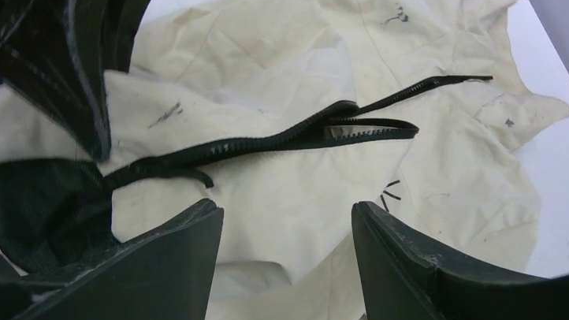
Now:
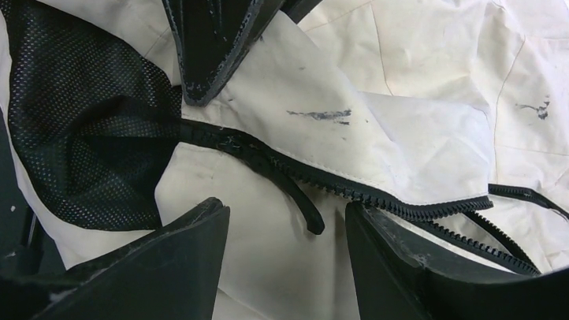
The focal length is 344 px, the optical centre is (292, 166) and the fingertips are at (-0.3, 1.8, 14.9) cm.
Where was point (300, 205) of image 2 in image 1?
[200, 179]
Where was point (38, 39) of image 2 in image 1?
out of view
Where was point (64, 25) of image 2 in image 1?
[8, 171]
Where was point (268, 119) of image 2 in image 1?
[142, 139]
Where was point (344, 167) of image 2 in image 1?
[195, 138]
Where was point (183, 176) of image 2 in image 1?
[123, 211]
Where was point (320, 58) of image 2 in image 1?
[143, 82]
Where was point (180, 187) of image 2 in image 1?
[125, 220]
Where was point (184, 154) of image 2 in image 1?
[118, 197]
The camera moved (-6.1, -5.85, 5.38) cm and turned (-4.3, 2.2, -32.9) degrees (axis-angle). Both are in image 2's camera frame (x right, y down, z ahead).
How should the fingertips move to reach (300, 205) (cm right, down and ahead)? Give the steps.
In image 1: (200, 179)
Lens distortion: small
With the camera's turn undone = (200, 179) rotated by (4.3, -2.2, 32.9) degrees = (201, 98)
Shift in y = 98 − 205 = -107 px
Pixels from centre = 98 − 166 = -68 px
Depth = (focal length × move down − pixels from centre × move ahead) ÷ shift = (344 × (-5.85) − (-68) × 5.38) ÷ (-107) = (-2012.4 − (-365.84)) ÷ (-107) = -1646.56 ÷ (-107) = 15.4 cm
Right of the camera = (x − centre x) × depth ÷ focal length = (300 − 292) × 15.4 ÷ 344 = 0.4 cm
Down from the camera = (y − centre y) × depth ÷ focal length = (205 − 166) × 15.4 ÷ 344 = 1.7 cm
From the fingertips = (right, down, depth) − fingertips = (0.4, 1.7, 15.4) − (-0.3, 1.8, 14.9) = (0.7, -0.1, 0.5) cm
Between the fingers? yes
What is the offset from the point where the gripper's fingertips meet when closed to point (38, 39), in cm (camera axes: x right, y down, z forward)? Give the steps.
In image 1: out of view, so can't triangulate
Depth ≈ 20.0 cm
Right of the camera ≈ -15.0 cm
Down from the camera ≈ -7.5 cm
From the fingertips = (right, down, depth) − fingertips = (-15.0, -7.5, 20.0) − (-0.3, 1.8, 14.9) = (-14.7, -9.3, 5.1) cm
Between the fingers? no
